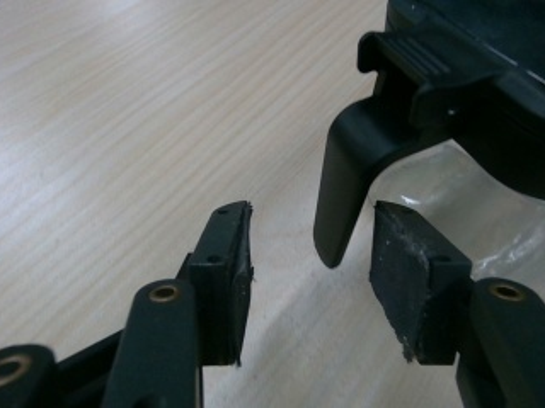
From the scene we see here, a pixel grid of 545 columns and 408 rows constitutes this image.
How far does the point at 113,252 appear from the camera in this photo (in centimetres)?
16.3

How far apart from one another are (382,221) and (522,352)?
0.154ft

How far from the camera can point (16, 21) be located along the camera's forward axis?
296 millimetres

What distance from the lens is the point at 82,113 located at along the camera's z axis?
221 mm

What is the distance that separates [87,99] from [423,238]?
0.721ft

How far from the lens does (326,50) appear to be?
0.759 ft

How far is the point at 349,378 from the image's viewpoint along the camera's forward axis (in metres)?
0.124

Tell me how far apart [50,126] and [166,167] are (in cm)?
8.4

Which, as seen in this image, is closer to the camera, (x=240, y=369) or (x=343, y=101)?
(x=240, y=369)

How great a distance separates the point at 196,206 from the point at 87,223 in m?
0.051

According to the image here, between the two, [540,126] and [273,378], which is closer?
[540,126]

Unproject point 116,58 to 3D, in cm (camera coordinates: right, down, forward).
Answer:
(-10.5, -9.8, 25.1)

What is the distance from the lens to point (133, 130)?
0.680 ft

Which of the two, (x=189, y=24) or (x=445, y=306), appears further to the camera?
(x=189, y=24)

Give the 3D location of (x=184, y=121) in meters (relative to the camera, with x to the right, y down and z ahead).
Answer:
(-0.049, -0.046, 0.207)

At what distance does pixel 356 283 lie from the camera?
0.143 meters

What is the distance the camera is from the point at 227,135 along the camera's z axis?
197mm
